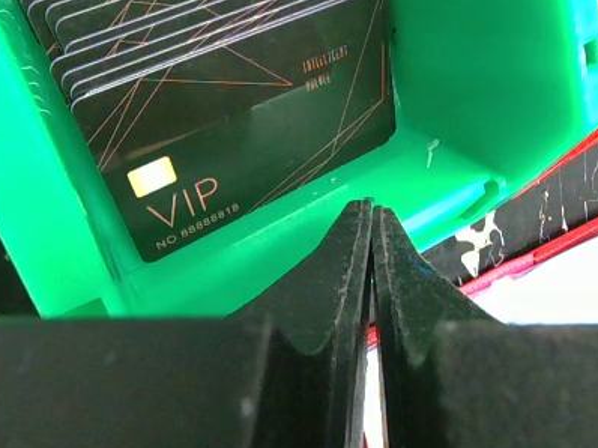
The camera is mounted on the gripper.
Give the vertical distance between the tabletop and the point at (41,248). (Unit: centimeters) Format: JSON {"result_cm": 7.5}
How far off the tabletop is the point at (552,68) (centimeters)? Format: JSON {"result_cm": 6.9}
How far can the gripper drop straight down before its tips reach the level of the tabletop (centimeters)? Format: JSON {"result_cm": 4.5}
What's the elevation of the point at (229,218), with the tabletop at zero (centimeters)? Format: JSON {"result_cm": 0.0}
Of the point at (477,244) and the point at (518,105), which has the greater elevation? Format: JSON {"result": "point at (518,105)"}
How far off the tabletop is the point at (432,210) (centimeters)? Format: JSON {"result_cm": 3.8}
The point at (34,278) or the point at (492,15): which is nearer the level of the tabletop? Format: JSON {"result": "point at (492,15)"}
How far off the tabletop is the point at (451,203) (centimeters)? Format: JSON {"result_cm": 3.9}
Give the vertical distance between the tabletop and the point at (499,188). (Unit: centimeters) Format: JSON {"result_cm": 4.5}
